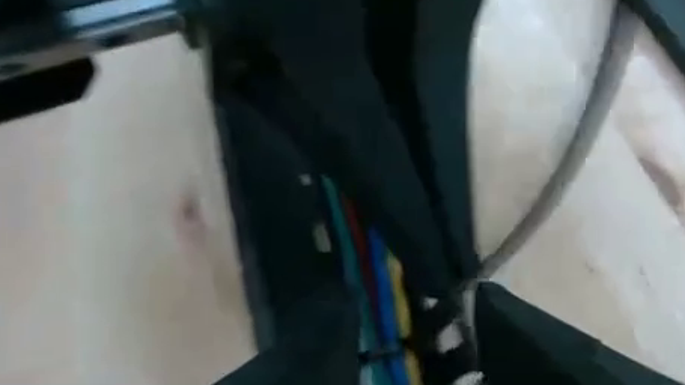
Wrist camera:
Prompt: What's the camera's distance to the spot at <542, 112>? Roughly is fine.
Response: From where the picture was taken, the spot at <542, 112> is about 0.22 metres away.

Prompt: Okay, how far behind the spot at <590, 244> does the spot at <143, 104> sit? Roughly is fine.
Response: The extra depth of the spot at <143, 104> over the spot at <590, 244> is 0.03 metres.

Prompt: Which lies at the greater depth: the spot at <526, 68> or the spot at <231, 278>?
Response: Of the spot at <526, 68> and the spot at <231, 278>, the one sitting further away is the spot at <526, 68>.

Prompt: From this vantage point, how far off is the spot at <673, 209>? Roughly is fine.
Response: In this image, the depth of the spot at <673, 209> is roughly 0.19 metres.

Prompt: Estimate how far from the lens the spot at <6, 202> is. Roughly is fine.
Response: The distance between the lens and the spot at <6, 202> is 0.18 metres.

Prompt: Tell me how far it is between the spot at <231, 278> and the spot at <6, 202>. Roughly is fine.
Response: The spot at <231, 278> and the spot at <6, 202> are 0.09 metres apart.

